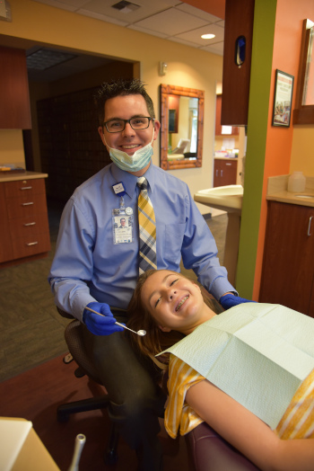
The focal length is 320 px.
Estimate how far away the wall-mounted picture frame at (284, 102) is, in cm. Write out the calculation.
Opposite edges: (285, 72), (281, 126)
Actual size ≈ 37.2 cm
Size in pixels = √((285 - 281)² + (126 - 72)²) = 54 px
Distance = focal length × actual size / size in pixels = 320 × 37.2 / 54 = 220.4 cm
